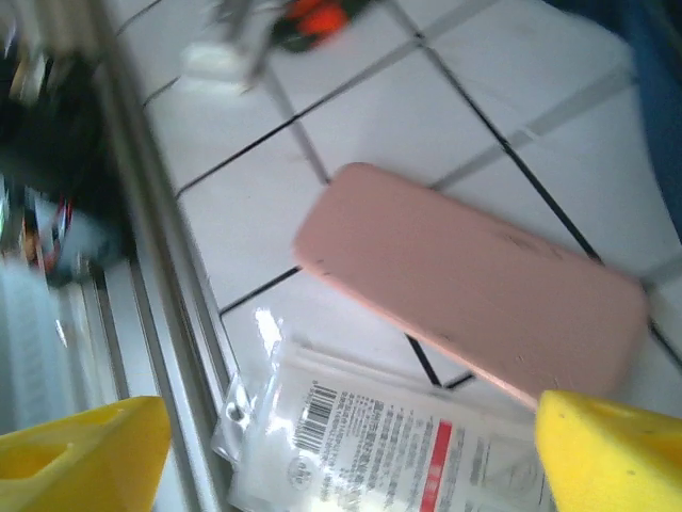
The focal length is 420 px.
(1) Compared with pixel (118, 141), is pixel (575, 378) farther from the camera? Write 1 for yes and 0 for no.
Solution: 0
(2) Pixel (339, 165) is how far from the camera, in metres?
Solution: 0.268
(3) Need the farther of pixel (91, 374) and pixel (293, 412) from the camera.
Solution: pixel (91, 374)
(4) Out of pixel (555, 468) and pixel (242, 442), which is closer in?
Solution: pixel (555, 468)
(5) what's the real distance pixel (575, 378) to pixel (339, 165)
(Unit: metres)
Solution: 0.175
